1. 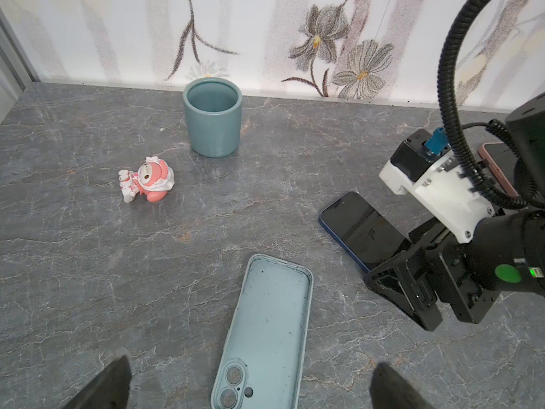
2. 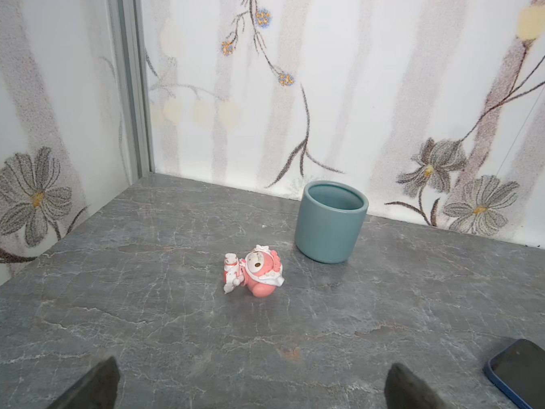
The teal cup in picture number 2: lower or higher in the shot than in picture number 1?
Lower
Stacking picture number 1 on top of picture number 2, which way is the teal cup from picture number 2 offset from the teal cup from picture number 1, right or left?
Right
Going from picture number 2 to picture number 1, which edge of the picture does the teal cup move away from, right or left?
Right
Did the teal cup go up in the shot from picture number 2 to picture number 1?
Yes
